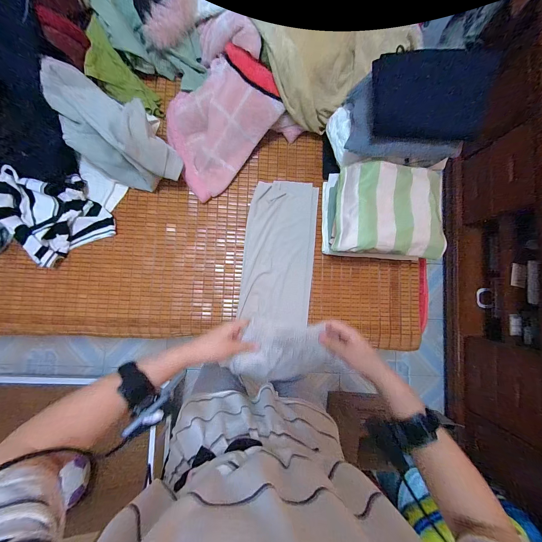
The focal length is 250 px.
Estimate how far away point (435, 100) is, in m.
0.57
